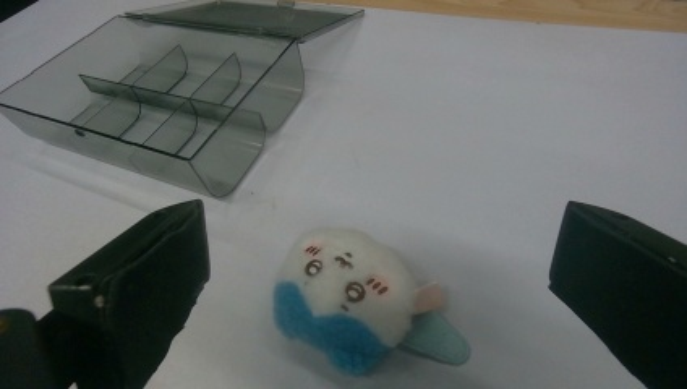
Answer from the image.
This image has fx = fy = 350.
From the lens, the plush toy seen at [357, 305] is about 141 mm away.
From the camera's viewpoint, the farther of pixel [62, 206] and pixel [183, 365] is pixel [62, 206].
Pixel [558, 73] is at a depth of 265 mm.
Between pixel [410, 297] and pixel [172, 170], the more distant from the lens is pixel [172, 170].
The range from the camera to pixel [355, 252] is 154 mm.
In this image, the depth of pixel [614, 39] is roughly 283 mm.
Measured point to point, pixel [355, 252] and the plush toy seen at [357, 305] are 23 mm apart.
